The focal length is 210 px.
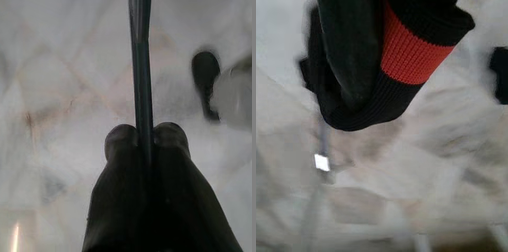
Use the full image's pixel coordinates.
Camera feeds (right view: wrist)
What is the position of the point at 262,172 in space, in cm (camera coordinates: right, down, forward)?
(-50.1, 19.5, 85.3)

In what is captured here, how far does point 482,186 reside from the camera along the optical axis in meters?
0.966

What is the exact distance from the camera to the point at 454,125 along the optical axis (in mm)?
829

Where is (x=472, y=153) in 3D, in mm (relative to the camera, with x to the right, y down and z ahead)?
(368, 110, 886)

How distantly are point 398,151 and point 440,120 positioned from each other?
0.203 m

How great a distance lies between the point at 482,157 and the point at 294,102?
2.529 feet

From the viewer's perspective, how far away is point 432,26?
5.9cm

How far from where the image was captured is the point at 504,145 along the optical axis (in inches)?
34.79

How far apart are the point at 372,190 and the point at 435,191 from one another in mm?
284

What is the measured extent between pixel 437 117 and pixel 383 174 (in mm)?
327

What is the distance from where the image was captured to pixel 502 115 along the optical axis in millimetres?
828

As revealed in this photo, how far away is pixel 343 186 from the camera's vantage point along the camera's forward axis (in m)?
0.908

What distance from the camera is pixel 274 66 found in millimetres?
656

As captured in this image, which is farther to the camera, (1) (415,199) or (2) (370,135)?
(1) (415,199)

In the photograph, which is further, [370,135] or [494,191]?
[494,191]

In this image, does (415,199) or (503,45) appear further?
(415,199)

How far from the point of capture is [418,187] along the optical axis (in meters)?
0.942
